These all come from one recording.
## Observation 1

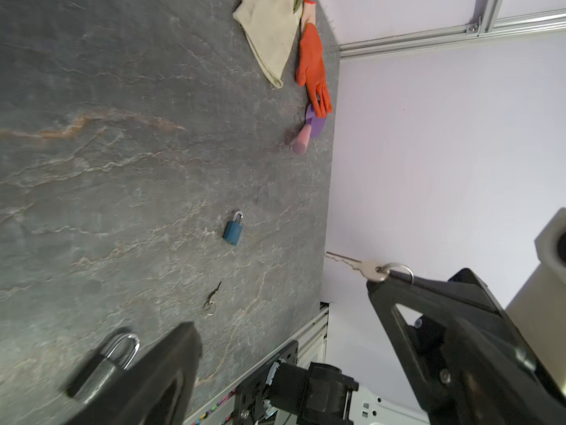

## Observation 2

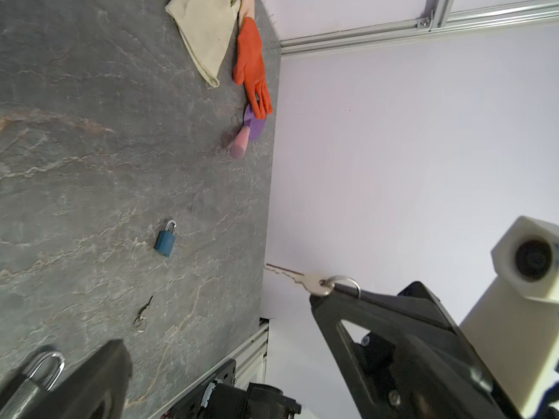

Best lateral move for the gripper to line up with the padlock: left.
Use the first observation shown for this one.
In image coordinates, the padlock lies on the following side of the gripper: left.
